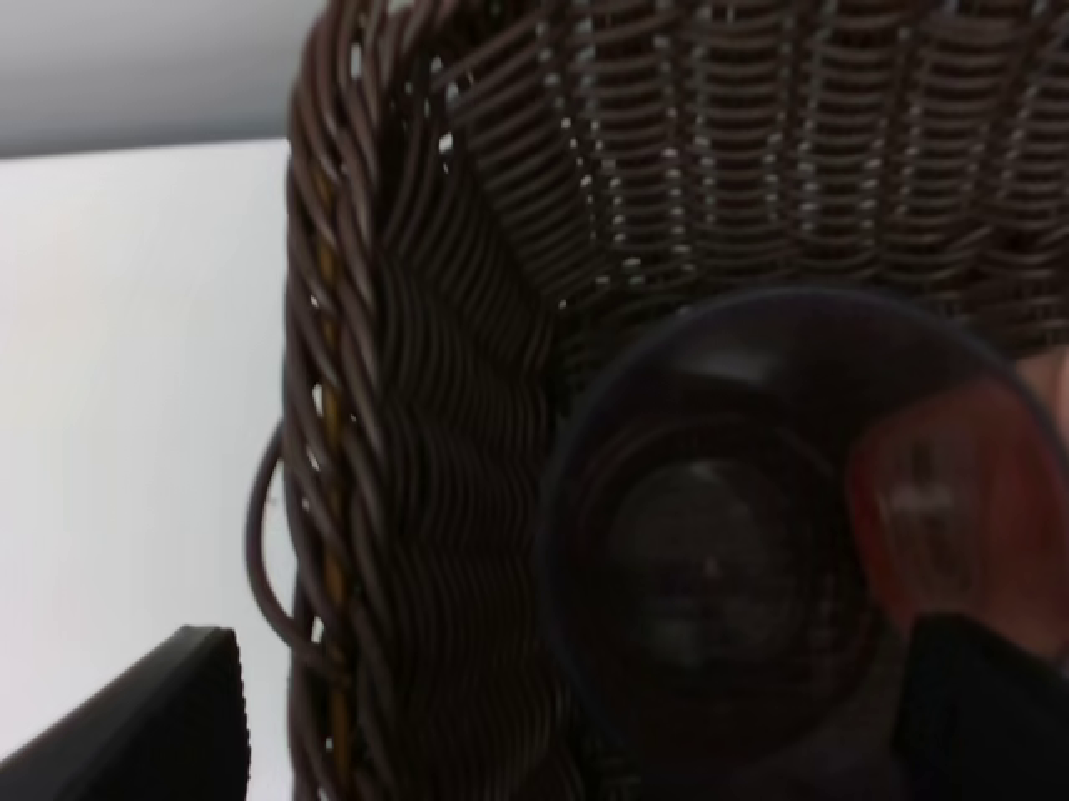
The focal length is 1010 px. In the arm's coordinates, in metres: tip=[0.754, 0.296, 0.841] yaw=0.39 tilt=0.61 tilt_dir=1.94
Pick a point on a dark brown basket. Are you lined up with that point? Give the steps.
Dark brown basket: at (528, 179)
Going straight down, the gripper lands at: (552, 641)
Error right in the picture ≈ -0.005 m
Error up in the picture ≈ 0.088 m
Picture right, in the arm's axes = (cos(yaw), sin(yaw)) = (cos(0.39), sin(0.39)) = (0.925, 0.380)
Picture up, in the arm's axes = (-sin(yaw), cos(yaw)) = (-0.380, 0.925)
Move = error right * picture right + error up * picture up = -0.005 * (0.925, 0.380) + 0.088 * (-0.380, 0.925) = (-0.038, 0.080) m
New position = tip + move = (0.754, 0.296) + (-0.038, 0.080) = (0.716, 0.376) m
Length of the move = sqrt((-0.038)^2 + 0.080^2) = 0.089 m
Lined up (within 0.02 m)? 0.089 >= 0.02, so no
